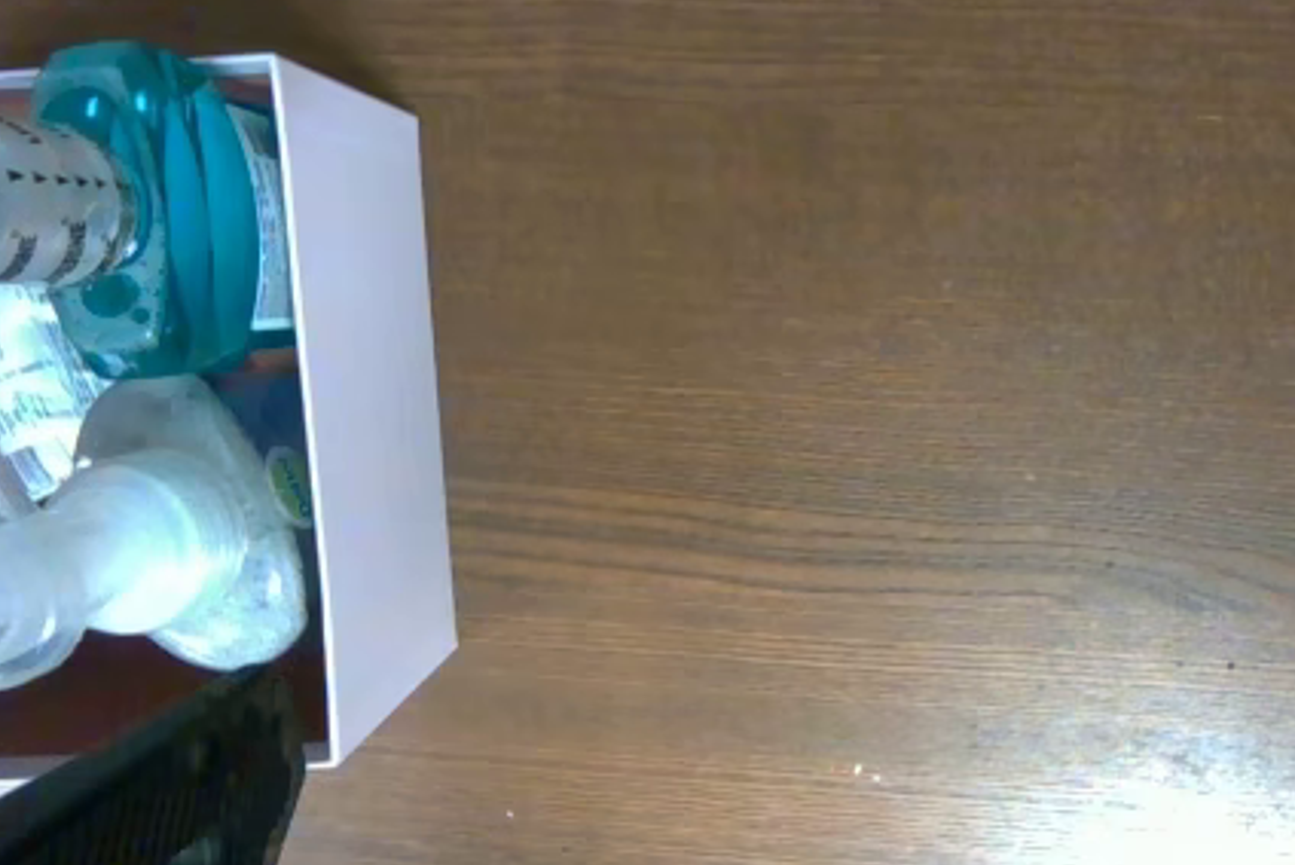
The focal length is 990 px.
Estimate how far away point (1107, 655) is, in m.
0.350
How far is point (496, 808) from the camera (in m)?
0.363
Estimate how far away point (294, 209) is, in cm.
24.9
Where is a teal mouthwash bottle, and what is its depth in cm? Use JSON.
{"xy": [105, 203], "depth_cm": 20.0}
